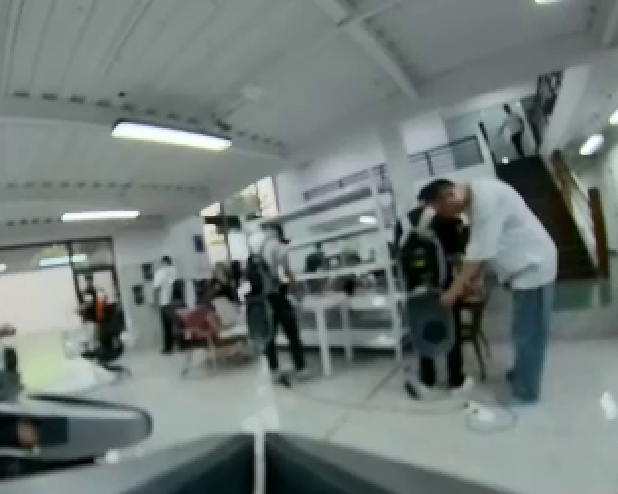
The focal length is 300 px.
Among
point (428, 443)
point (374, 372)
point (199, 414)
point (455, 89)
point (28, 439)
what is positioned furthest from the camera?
point (455, 89)

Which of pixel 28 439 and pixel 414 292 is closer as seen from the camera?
pixel 28 439

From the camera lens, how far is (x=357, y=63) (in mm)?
2699

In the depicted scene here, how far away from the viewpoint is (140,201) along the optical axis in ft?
14.015

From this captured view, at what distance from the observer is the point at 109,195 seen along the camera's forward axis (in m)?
3.900

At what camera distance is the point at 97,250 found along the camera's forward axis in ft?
13.969

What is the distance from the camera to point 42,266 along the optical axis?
377.0 cm

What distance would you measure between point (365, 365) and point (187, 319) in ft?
7.482

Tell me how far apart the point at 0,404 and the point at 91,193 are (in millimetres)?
4744

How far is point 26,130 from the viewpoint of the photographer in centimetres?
200.9

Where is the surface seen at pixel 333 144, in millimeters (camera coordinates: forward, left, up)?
(3929, -341, 1360)

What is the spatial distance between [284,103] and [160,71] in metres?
1.405

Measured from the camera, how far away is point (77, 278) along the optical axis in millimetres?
4019

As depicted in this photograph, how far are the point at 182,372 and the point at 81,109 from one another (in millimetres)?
3270

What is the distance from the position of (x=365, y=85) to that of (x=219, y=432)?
362.7 cm

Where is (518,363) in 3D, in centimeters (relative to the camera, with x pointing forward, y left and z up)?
(166.9, -138.9, -69.8)

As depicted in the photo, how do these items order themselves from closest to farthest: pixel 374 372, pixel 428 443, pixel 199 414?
pixel 428 443, pixel 199 414, pixel 374 372

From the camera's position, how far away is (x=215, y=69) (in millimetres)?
2329

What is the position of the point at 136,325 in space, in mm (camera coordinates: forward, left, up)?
(4552, 3065, -1363)

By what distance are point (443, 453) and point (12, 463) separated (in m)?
1.844

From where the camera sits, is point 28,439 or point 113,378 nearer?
point 28,439

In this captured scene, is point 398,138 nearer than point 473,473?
No

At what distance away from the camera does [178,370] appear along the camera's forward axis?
352.0 centimetres
